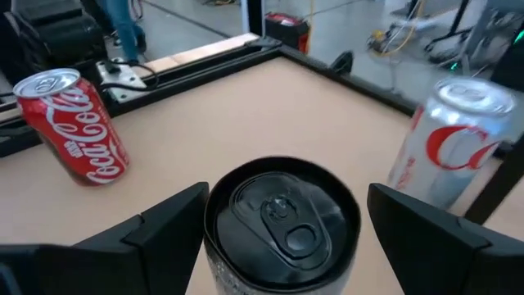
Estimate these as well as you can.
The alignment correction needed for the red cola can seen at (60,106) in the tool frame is 20cm left and 1cm up.
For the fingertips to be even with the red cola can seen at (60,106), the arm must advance 14cm.
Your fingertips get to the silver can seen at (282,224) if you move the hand 0cm left, 0cm down and 2cm back.
